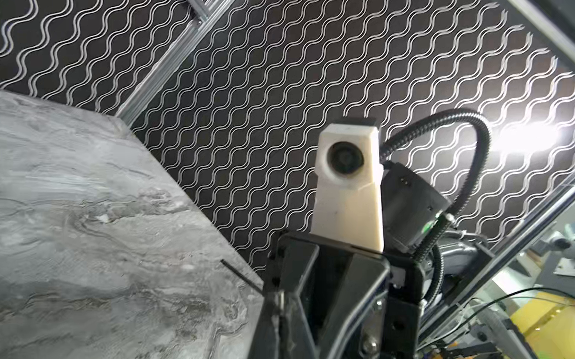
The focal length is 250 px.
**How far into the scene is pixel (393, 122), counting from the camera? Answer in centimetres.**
66.7 cm

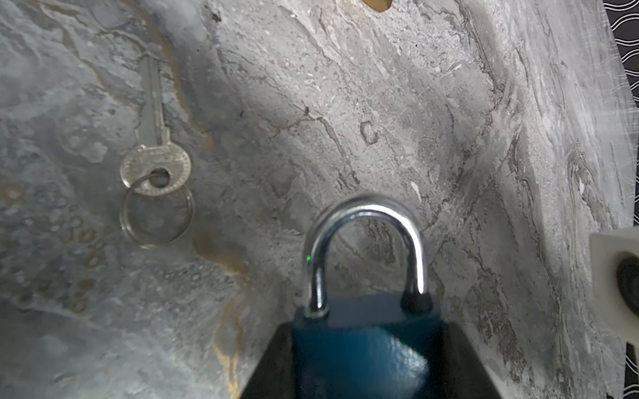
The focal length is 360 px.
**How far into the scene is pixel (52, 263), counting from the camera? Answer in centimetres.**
11.8 cm

